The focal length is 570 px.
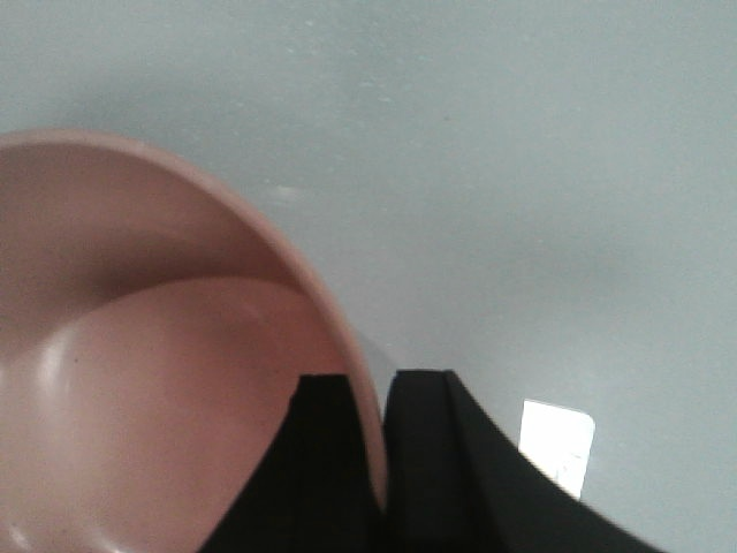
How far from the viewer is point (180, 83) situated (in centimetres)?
17.7

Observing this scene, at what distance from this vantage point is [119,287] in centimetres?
15.2

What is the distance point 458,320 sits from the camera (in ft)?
0.566

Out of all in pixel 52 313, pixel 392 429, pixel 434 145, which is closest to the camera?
pixel 392 429

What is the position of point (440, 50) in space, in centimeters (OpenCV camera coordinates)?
(2.2, -6.3, 17.0)

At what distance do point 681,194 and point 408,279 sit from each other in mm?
82

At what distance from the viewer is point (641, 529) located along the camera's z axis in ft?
0.551

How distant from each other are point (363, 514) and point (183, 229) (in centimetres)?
8.3

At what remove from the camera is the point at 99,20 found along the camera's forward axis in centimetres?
18.0

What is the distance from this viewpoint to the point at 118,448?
5.98 inches

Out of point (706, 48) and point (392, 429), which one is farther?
point (706, 48)

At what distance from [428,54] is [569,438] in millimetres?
121

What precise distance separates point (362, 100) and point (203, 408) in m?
0.100

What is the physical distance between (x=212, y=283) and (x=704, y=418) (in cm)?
14.4

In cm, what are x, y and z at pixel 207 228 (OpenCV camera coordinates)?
(-3.7, -0.8, 13.3)

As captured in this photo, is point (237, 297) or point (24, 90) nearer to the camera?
point (237, 297)

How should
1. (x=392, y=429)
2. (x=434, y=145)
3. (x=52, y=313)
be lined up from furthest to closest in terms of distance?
(x=434, y=145) > (x=52, y=313) > (x=392, y=429)

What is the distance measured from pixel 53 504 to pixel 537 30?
0.184 metres

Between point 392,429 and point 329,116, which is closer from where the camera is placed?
point 392,429

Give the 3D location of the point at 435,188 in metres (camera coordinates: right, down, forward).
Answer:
(0.021, -0.023, 0.171)

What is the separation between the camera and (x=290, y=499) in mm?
78

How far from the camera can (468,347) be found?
0.566 ft

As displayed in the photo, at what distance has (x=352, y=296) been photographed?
0.176 metres
